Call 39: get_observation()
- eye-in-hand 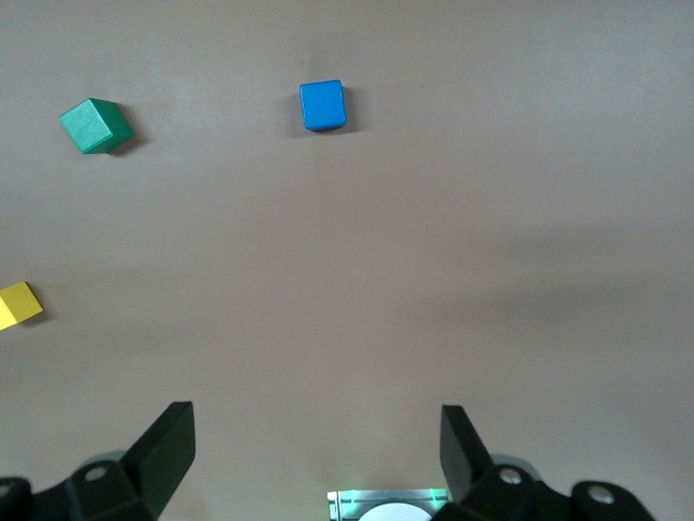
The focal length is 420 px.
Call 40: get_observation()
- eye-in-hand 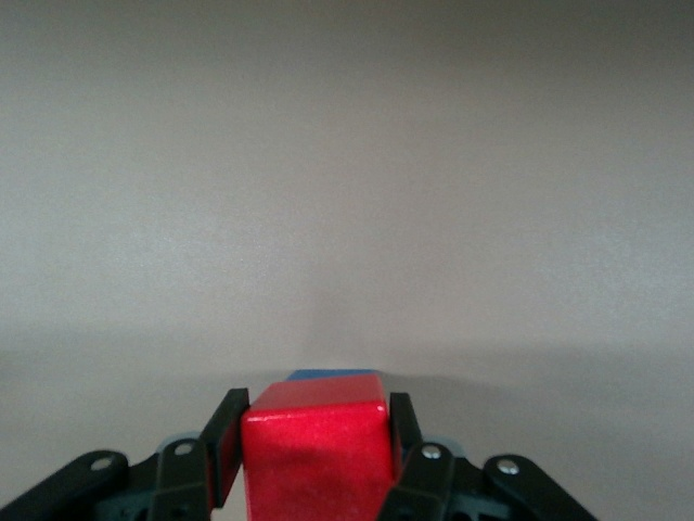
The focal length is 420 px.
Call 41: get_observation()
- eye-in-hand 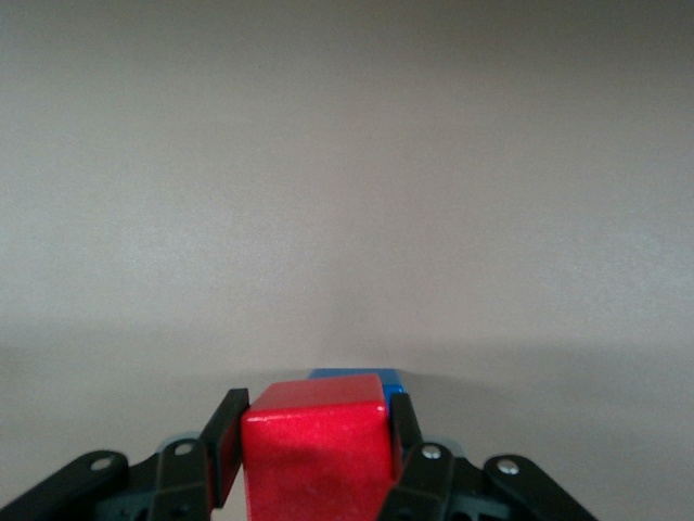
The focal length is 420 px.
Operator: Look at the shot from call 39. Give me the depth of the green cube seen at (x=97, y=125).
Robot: 499 mm
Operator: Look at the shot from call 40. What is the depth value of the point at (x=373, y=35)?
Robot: 264 mm
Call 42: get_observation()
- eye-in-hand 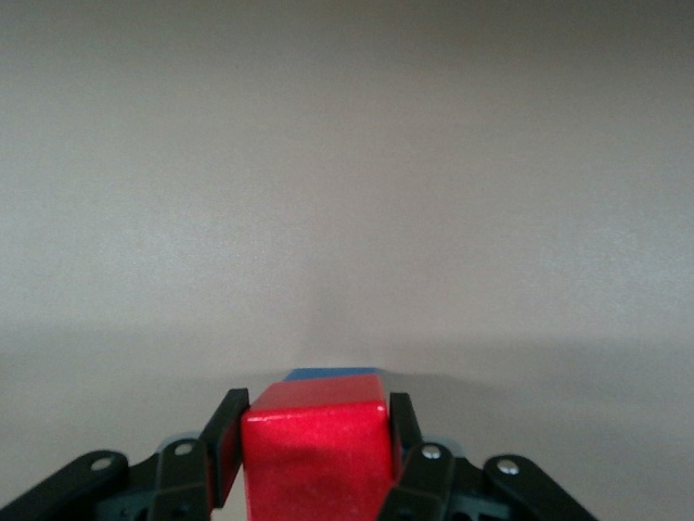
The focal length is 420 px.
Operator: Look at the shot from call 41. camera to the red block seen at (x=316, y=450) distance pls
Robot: 142 mm
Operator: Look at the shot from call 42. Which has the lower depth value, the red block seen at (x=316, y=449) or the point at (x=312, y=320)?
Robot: the red block seen at (x=316, y=449)
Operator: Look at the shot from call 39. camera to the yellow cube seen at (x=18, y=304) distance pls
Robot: 589 mm
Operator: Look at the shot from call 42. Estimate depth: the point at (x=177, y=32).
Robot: 263 mm
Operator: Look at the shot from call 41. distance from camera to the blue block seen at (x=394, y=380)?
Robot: 225 mm
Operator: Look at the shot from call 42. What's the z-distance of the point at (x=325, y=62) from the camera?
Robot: 255 mm
